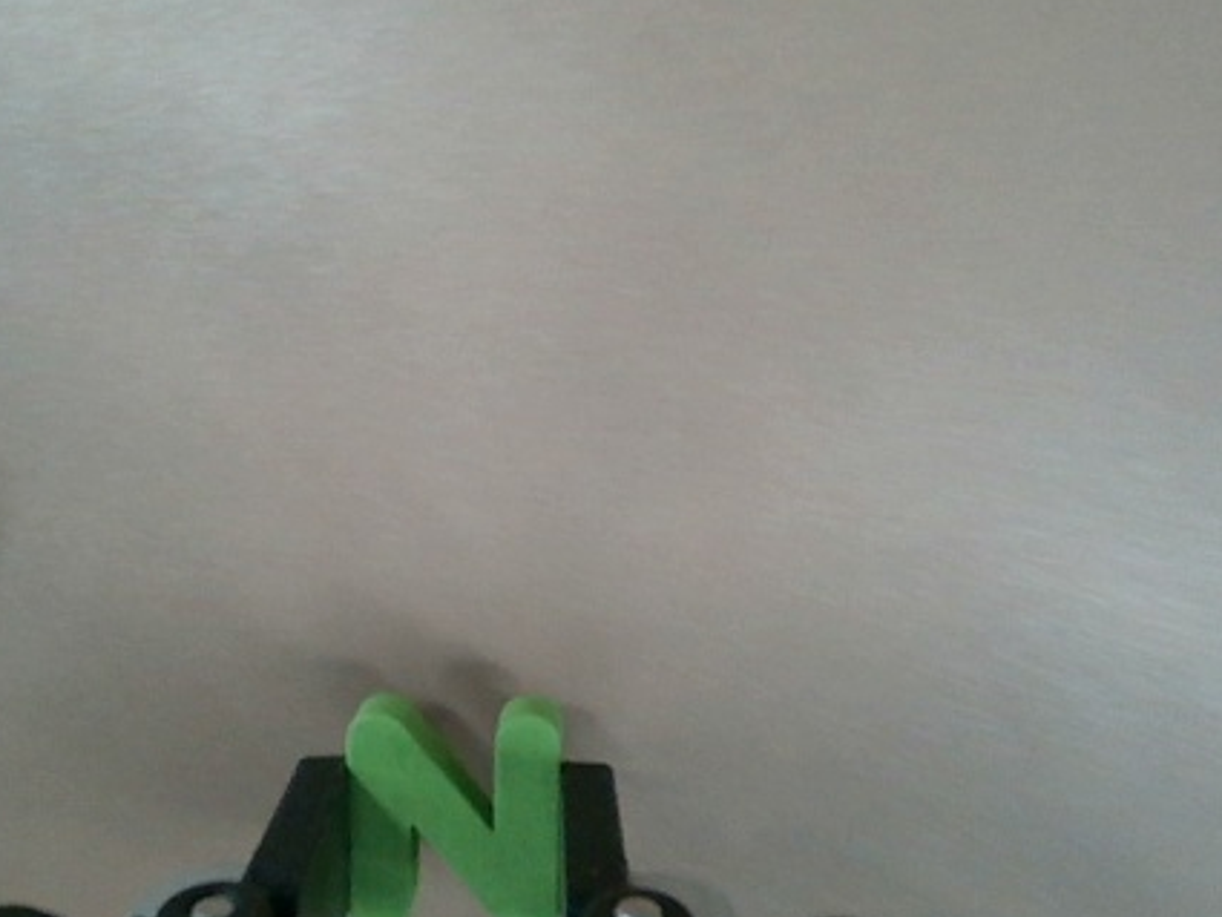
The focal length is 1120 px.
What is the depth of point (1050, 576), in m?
0.17
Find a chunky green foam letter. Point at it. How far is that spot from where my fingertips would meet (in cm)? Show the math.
Where the fingertips would meet: at (453, 859), depth ≈ 16.4 cm
Chunky green foam letter: at (409, 786), depth ≈ 14.8 cm
Forward = object depth - fingertip depth = 14.8 - 16.4 = -1.6 cm
Right of the fingertips ≈ -0.5 cm
Down from the fingertips ≈ -1.6 cm
Straight-line distance = sqrt(forward^2 + right^2 + down^2) = sqrt((-1.6)^2 + (-0.5)^2 + (-1.6)^2) = 2.3 cm
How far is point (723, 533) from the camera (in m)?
0.17
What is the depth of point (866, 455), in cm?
16.7
